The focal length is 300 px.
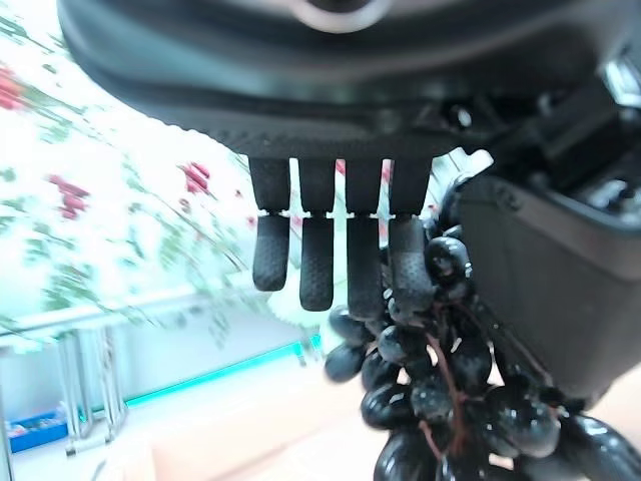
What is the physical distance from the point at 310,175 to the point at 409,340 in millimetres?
73

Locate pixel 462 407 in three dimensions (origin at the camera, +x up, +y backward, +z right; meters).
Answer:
(-0.053, -0.103, 0.044)

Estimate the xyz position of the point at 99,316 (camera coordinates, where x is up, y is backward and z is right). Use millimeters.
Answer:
(-110, -509, -390)

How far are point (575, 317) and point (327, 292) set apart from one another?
8.4 cm

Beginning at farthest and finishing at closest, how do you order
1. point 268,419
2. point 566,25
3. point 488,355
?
1. point 268,419
2. point 488,355
3. point 566,25

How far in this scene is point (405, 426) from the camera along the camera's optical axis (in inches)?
4.41

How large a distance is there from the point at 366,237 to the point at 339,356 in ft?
0.190

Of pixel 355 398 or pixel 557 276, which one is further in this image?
pixel 355 398

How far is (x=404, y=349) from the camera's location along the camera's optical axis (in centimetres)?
10.5

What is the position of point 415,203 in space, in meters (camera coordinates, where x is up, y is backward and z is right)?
(0.019, -0.121, 0.032)

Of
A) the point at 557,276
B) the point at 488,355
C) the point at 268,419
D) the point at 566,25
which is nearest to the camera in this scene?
the point at 566,25

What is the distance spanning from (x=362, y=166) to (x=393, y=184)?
0.61 inches

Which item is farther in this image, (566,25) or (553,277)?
(553,277)

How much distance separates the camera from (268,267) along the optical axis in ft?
0.415

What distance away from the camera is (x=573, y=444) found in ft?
0.305

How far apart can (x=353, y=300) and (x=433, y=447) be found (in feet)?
0.199

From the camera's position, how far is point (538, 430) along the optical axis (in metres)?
0.085

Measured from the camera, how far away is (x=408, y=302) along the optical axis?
0.102 metres

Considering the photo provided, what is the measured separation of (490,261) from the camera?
7.4cm

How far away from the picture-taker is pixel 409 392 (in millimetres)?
113

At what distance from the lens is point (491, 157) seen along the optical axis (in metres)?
0.061

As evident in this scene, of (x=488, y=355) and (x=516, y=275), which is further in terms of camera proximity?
(x=488, y=355)

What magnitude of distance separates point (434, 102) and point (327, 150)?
26mm
